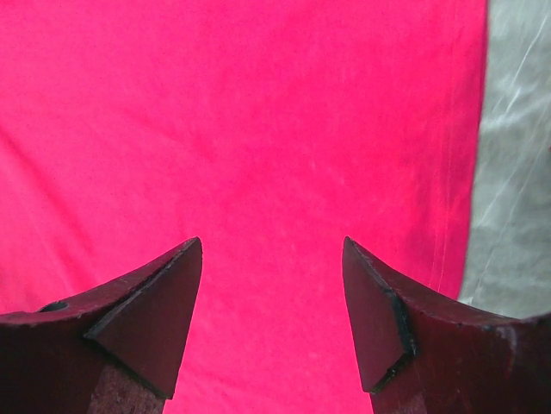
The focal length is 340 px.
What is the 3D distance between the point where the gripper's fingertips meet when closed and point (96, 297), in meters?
0.078

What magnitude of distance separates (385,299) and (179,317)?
7.2 centimetres

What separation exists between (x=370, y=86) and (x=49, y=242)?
33.6 centimetres

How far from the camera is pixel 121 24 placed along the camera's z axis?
29.3 centimetres

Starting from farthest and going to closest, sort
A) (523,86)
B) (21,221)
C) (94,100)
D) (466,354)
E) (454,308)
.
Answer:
(21,221) → (94,100) → (523,86) → (454,308) → (466,354)

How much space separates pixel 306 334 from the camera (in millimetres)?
273

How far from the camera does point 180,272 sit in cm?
11.9

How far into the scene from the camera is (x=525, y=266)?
0.744 ft

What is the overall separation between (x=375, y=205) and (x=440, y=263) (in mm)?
61

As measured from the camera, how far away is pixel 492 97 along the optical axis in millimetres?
223

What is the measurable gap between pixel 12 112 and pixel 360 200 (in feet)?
1.153

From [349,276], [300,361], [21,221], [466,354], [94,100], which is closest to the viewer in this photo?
[466,354]

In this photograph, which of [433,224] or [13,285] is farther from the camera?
[13,285]

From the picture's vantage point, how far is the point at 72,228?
327 mm

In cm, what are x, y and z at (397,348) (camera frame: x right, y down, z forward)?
(2.6, 3.2, 7.6)

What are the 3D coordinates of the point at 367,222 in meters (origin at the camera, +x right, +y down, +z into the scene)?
(0.063, 0.012, 0.252)

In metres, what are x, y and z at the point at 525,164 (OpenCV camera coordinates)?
(0.161, -0.027, 0.222)

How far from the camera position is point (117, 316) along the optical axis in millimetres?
75

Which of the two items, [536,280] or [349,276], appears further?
[536,280]

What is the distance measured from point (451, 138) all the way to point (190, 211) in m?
0.211

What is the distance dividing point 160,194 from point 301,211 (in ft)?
0.418

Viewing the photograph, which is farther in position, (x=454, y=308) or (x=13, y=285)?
(x=13, y=285)

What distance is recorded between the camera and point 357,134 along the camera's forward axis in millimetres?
248

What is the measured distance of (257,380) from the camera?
28.8 cm

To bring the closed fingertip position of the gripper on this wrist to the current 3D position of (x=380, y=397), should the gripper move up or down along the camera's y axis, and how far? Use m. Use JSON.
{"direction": "down", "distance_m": 0.034}

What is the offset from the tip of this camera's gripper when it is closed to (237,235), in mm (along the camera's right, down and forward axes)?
(-32, 6, 132)

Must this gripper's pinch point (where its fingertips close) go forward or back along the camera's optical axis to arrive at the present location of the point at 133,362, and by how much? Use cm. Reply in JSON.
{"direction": "back", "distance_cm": 6.6}
